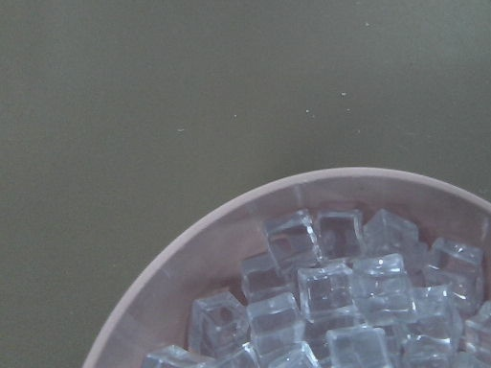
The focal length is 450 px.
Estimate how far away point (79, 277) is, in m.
0.236
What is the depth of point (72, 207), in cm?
24.2
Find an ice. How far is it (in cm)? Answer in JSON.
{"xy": [217, 332], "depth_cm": 19.3}
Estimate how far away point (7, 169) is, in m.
0.241
